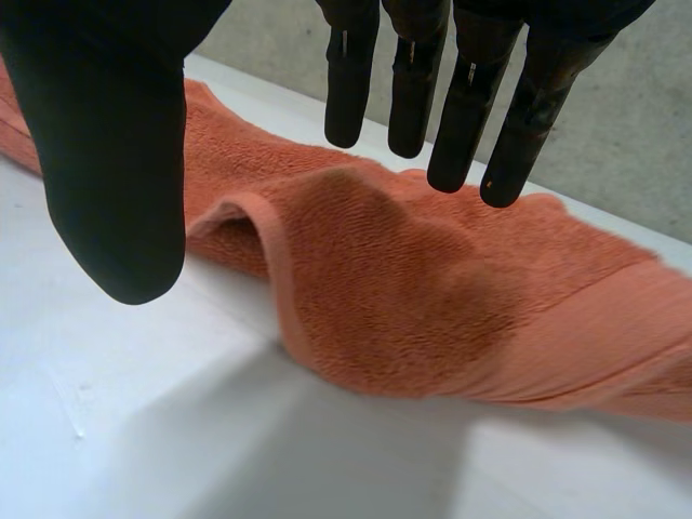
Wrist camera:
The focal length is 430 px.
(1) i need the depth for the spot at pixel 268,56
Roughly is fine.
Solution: 77 cm.
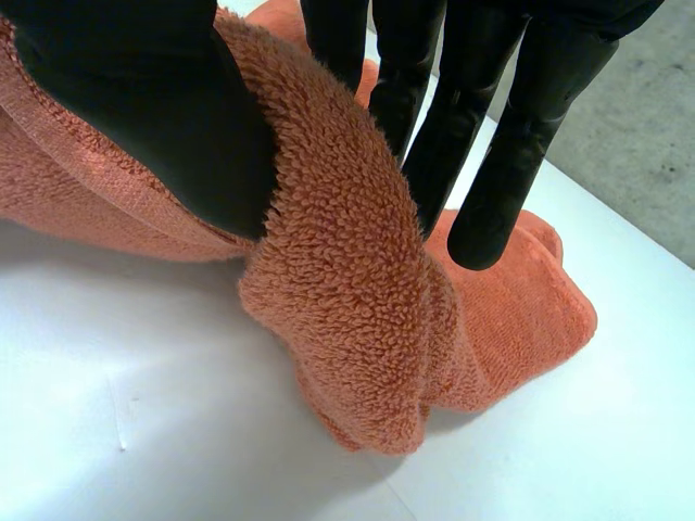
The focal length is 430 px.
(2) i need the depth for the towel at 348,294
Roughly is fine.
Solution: 10 cm.
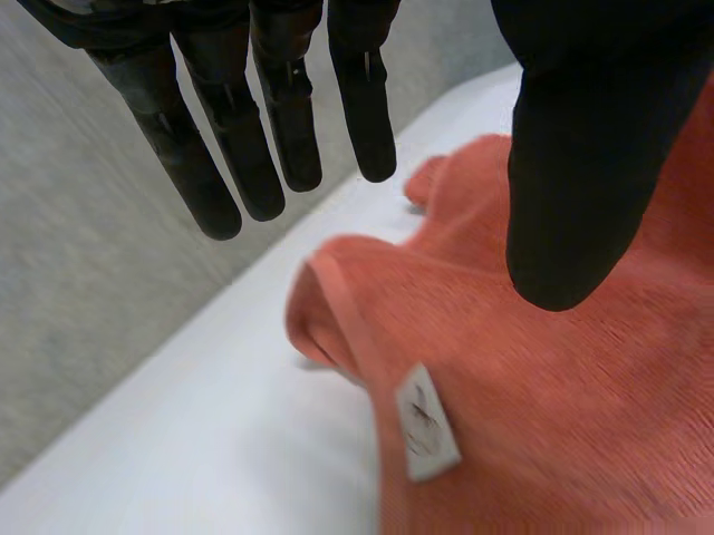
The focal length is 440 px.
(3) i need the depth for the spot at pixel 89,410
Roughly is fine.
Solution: 57 cm.
